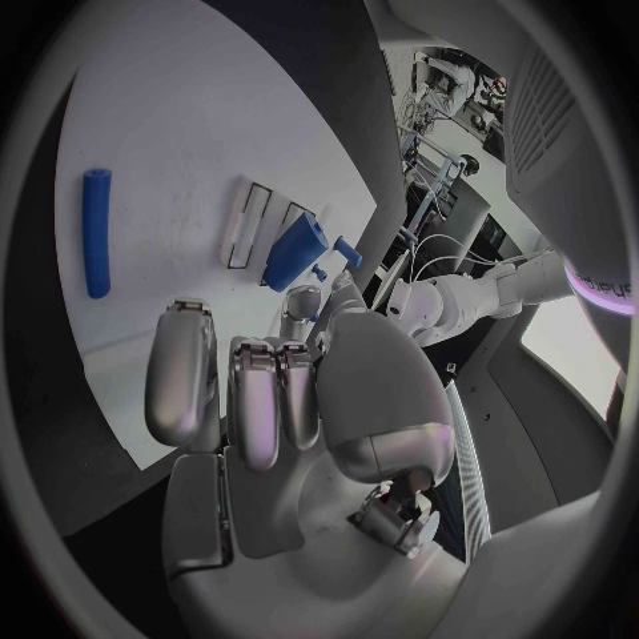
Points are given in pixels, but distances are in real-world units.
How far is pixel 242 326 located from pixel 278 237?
101mm

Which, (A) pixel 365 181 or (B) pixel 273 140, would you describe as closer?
(B) pixel 273 140

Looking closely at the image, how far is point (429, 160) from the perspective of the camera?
189.5 cm

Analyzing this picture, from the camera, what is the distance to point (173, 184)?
0.229ft

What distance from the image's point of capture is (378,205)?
0.33 metres

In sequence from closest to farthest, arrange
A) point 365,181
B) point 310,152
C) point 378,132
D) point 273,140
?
point 273,140 < point 310,152 < point 378,132 < point 365,181

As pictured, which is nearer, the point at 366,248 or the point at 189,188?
the point at 189,188

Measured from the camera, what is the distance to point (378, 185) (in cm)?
27.8

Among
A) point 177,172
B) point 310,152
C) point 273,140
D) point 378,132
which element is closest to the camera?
point 177,172

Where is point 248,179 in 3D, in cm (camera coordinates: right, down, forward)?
(-4.7, -7.9, 10.6)

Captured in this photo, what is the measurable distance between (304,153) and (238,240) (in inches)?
3.23

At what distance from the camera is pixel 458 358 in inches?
102.08

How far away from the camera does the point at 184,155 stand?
6.5cm

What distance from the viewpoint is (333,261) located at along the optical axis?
291mm

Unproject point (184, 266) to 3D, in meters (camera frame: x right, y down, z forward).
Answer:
(-0.092, -0.030, 0.104)

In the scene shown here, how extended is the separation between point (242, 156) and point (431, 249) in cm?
155.0

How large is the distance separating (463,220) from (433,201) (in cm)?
27.2

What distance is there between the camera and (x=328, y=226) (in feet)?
0.71

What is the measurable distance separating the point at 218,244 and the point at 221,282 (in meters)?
0.03

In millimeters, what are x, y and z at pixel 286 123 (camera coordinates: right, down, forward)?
(-21, -114, 99)

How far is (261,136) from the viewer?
93 millimetres

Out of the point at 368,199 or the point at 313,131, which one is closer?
the point at 313,131

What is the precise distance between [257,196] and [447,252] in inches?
59.48
